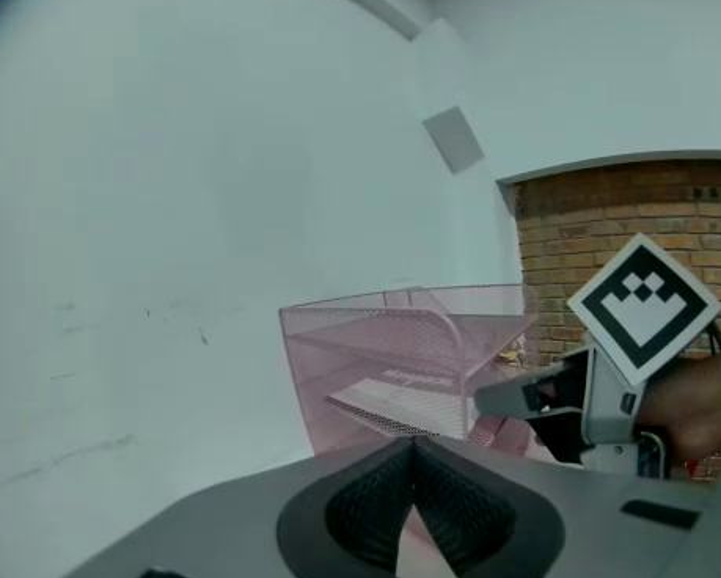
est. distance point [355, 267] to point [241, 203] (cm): 26.4
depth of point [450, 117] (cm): 69.1
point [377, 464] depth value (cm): 7.2
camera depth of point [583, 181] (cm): 61.7
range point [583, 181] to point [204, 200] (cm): 111.2
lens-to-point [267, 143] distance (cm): 43.8
